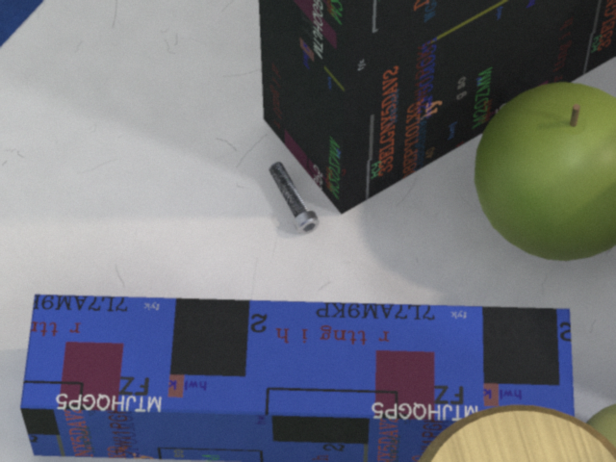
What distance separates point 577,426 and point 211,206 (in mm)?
226

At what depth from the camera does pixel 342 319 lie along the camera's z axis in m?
0.66

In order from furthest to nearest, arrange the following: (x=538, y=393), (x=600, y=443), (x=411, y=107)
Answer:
(x=411, y=107)
(x=538, y=393)
(x=600, y=443)

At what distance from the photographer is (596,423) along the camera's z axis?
63.7cm

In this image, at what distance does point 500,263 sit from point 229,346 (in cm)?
11.9

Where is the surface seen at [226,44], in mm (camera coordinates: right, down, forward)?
(-33, -75, 766)

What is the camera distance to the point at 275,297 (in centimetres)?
70.4

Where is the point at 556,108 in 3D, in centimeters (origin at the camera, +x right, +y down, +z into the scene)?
(8.8, -4.3, 67.6)

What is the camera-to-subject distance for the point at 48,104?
75.1cm

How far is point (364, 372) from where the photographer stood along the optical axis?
0.64 metres

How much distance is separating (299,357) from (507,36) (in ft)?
0.47

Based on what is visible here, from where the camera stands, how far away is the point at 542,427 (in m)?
0.54

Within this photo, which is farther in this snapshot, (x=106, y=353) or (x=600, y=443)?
(x=106, y=353)

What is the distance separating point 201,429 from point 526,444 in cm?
14.7

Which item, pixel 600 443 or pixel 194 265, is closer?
pixel 600 443

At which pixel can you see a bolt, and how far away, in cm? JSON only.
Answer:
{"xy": [294, 200], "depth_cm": 71.8}

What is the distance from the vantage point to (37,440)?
65.9 centimetres

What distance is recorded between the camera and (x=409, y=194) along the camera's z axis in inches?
28.65
